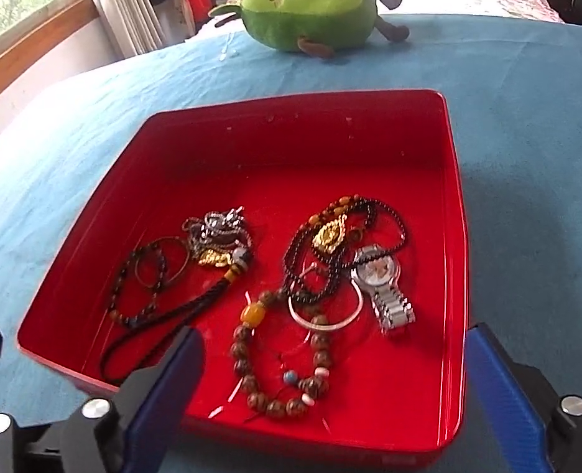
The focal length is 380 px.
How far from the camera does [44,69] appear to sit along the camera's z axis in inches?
53.92

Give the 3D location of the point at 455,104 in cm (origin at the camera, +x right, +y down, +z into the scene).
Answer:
(15.7, -12.9, 33.0)

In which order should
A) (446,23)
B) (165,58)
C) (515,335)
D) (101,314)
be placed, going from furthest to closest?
(165,58), (446,23), (101,314), (515,335)

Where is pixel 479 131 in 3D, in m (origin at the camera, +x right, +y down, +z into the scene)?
(0.165, -0.093, 0.298)

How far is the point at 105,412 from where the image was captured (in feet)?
0.233

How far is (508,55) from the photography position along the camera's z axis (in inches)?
14.67

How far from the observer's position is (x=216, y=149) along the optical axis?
1.085 feet

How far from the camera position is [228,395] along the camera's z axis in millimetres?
211

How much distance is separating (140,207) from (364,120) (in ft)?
0.654

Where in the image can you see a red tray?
(459, 238)

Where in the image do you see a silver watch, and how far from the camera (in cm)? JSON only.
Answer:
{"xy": [383, 287], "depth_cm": 22.4}

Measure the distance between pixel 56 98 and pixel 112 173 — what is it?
2.018 feet

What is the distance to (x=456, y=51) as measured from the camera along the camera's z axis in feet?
1.298

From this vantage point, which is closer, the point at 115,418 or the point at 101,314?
the point at 115,418

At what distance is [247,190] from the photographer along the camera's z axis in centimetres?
31.9

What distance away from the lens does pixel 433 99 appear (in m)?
0.241

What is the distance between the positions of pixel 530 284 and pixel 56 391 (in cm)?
34.4

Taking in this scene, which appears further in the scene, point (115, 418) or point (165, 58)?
point (165, 58)

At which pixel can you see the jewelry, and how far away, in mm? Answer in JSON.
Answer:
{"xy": [309, 274], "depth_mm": 251}

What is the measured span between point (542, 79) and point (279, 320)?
0.373 meters
